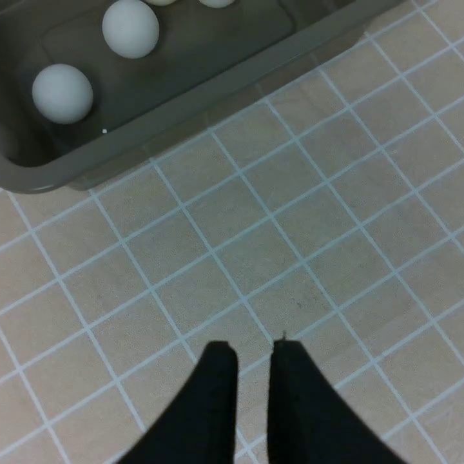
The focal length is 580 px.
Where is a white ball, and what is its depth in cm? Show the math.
Pixel: (61, 87)
Opposite edges: (42, 114), (82, 73)
Span in pixels = √((82 − 42)² + (114 − 73)²) = 57 px
Physical span ≈ 3.9 cm
Distance from the camera = focal length × physical span ÷ span in pixels = 580 × 3.9 ÷ 57 = 39.7 cm
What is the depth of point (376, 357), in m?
0.374
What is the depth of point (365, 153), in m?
0.419
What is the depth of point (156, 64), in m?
0.439
